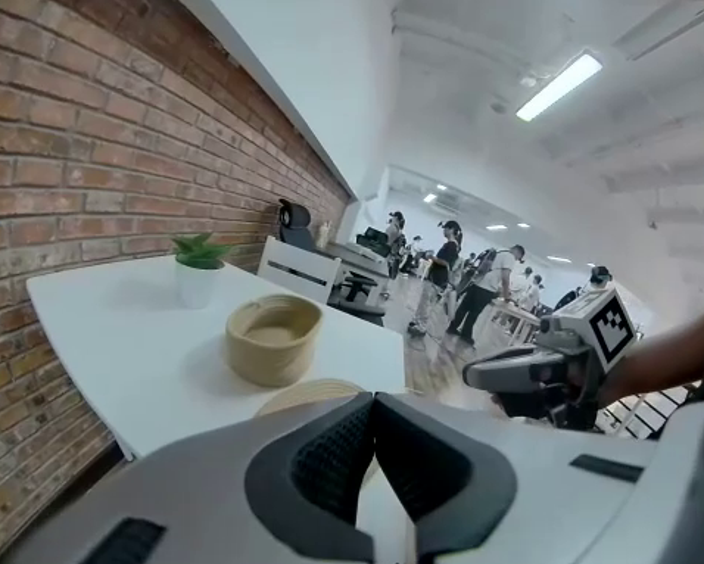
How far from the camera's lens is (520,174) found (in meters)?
2.754

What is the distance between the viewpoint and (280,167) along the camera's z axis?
1184 mm

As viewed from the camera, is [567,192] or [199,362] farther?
[567,192]

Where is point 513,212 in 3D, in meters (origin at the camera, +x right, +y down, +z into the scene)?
(2.576, -1.127, 2.966)

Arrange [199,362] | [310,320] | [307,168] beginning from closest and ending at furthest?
1. [199,362]
2. [310,320]
3. [307,168]

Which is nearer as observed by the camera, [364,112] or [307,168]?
[307,168]

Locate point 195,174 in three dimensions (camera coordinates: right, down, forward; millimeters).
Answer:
(-561, -377, 664)

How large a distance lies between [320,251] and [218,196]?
108.6 cm

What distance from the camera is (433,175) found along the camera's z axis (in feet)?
9.976

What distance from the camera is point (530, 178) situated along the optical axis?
8.979 ft

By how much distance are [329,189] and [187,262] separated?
1983mm

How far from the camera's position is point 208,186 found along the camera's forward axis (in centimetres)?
74.9

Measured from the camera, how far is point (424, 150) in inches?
115.82

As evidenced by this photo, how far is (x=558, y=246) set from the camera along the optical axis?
3.081 m

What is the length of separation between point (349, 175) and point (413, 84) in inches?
73.43

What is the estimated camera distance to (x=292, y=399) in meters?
0.299

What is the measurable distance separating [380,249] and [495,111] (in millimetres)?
2282
